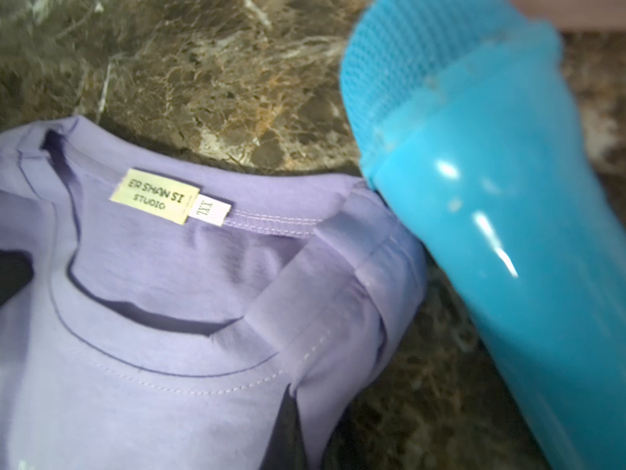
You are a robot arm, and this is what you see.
> Could you tell me how far apart the spot at pixel (259, 97) and the neck label at (154, 201) really are?
approx. 2.6 inches
> How distant is the spot at pixel (313, 455) from the spot at pixel (95, 237)?
approx. 5.1 inches
> In terms of distance from the camera, does the neck label at (154, 201) exceed the spot at pixel (448, 323)? True or false?
true
> How much distance lies between the spot at pixel (460, 373) and the spot at pixel (273, 238), point to point?
approx. 3.1 inches
